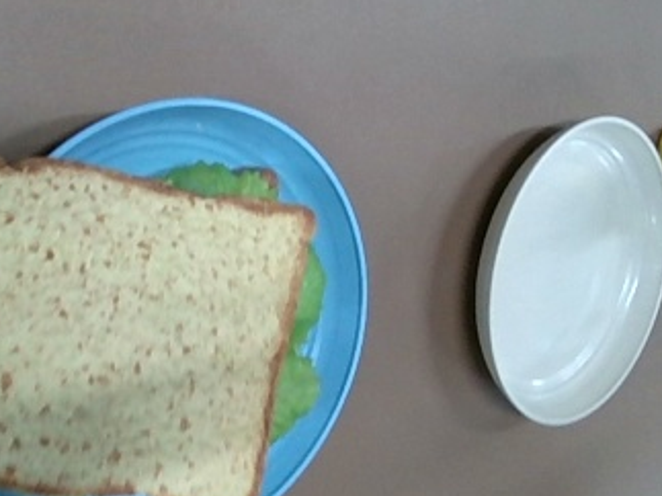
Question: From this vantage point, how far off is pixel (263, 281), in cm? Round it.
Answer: That's 29 centimetres.

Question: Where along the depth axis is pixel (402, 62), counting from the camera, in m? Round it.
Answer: That's 0.43 metres.

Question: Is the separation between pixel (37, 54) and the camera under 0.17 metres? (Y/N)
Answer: N

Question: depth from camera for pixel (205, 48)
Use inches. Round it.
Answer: Looks like 14 inches.

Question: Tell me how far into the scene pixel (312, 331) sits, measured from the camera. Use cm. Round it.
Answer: I'd say 41 centimetres.

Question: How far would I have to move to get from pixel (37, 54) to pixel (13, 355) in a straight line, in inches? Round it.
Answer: I'd say 5 inches.

